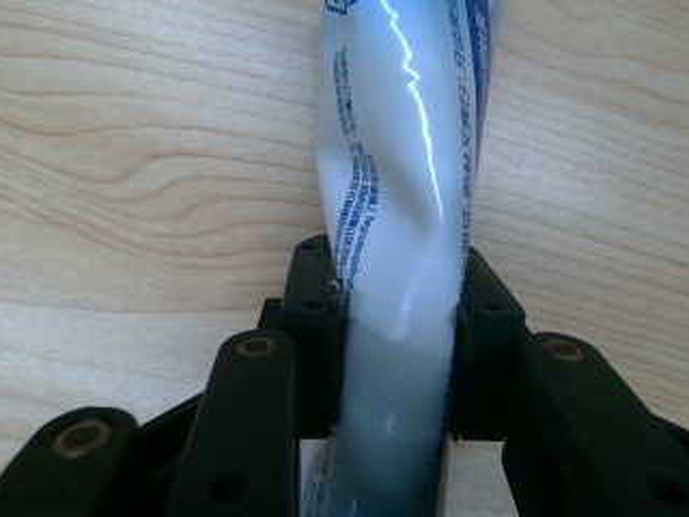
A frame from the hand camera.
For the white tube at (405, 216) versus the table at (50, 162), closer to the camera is the white tube.
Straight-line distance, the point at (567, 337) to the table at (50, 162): 0.122 meters.
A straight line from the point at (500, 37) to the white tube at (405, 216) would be 0.079 meters long.
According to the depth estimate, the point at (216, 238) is 0.117 meters from the camera.
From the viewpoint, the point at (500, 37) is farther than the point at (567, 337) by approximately 0.044 meters.
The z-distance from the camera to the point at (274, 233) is 0.117 meters.
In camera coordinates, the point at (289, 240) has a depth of 0.117 meters.
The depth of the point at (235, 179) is 0.117 meters.
